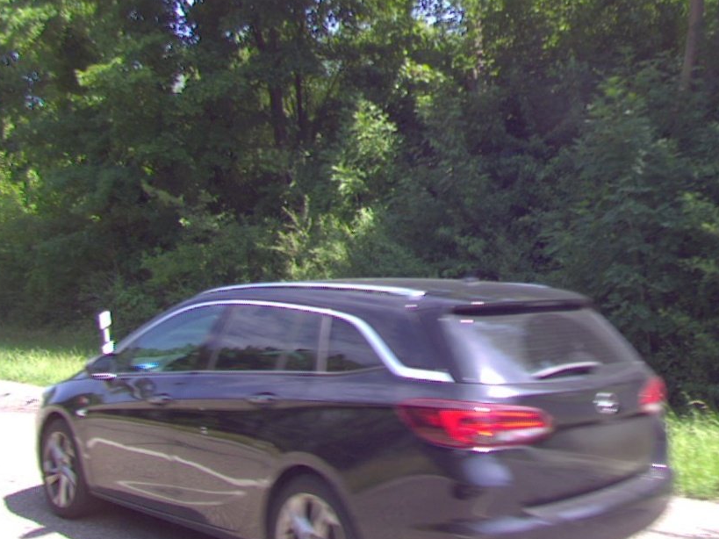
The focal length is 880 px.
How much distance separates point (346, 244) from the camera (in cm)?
1510

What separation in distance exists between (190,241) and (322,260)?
6685mm

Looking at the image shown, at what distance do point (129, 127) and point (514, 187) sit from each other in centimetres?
1106

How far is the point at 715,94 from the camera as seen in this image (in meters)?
11.6

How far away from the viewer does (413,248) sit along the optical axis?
14672mm

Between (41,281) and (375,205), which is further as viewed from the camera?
(41,281)

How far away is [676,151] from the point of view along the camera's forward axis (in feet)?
34.6

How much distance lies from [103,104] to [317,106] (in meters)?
6.83

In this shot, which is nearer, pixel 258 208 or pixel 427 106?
pixel 427 106

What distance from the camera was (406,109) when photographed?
62.8 ft

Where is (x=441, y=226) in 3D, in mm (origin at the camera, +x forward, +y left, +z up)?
(14441, -1387, 695)

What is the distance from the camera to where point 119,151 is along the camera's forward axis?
21037 millimetres

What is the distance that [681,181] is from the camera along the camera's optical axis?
376 inches

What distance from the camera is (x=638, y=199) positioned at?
409 inches

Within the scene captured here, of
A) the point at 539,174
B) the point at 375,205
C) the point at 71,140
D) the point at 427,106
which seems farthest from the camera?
the point at 71,140

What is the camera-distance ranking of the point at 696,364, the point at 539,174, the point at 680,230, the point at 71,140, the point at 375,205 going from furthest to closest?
the point at 71,140 > the point at 375,205 > the point at 539,174 > the point at 680,230 > the point at 696,364

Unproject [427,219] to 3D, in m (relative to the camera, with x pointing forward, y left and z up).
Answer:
(15.96, -1.27, 0.88)

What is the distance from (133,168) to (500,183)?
32.5ft

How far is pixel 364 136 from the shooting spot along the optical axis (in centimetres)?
2025

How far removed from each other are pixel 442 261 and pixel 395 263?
2.76 ft

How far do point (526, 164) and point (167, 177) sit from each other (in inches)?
467

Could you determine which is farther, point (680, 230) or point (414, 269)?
point (414, 269)

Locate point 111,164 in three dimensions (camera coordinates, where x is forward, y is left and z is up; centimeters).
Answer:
(2191, 574, 241)
